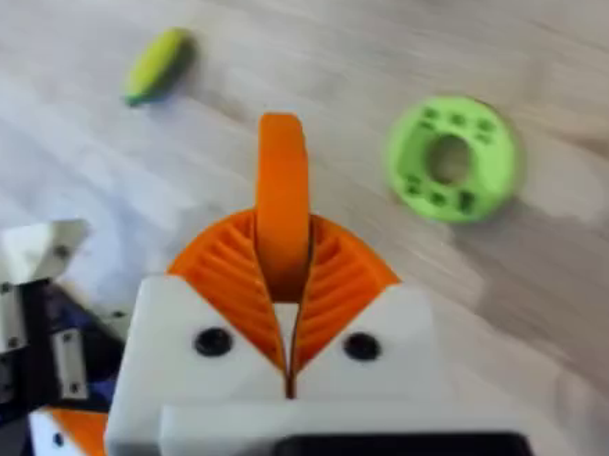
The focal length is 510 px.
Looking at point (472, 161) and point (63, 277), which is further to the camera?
point (63, 277)

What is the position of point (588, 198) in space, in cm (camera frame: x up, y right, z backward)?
(2.0, 18.9, -34.6)

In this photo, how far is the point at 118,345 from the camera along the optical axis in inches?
22.14

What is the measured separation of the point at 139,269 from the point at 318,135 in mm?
255

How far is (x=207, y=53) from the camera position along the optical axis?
1.563 feet

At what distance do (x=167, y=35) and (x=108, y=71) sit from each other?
0.110 m

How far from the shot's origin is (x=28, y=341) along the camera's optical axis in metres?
0.362

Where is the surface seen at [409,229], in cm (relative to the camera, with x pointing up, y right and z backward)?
(-0.1, 8.2, -40.4)

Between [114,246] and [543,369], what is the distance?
0.434 metres

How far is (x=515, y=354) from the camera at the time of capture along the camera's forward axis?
1.231 feet

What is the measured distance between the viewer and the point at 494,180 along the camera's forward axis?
0.352m

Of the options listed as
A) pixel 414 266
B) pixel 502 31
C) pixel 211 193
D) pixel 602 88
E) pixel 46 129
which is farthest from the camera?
pixel 46 129

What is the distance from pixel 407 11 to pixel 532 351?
0.878ft

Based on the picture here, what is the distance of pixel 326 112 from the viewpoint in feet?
1.402

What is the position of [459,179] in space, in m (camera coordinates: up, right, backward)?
(0.036, 0.115, -0.380)

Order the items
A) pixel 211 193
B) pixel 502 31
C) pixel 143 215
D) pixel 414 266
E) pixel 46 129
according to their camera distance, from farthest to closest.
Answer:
pixel 46 129 → pixel 143 215 → pixel 211 193 → pixel 414 266 → pixel 502 31

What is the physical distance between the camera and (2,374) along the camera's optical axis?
353 millimetres

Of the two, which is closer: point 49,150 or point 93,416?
point 93,416

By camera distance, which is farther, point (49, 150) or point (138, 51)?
point (49, 150)

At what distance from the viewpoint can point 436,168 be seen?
1.276 feet

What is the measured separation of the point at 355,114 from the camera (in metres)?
0.416

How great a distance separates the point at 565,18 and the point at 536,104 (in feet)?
0.190

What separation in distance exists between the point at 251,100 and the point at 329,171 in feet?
0.333
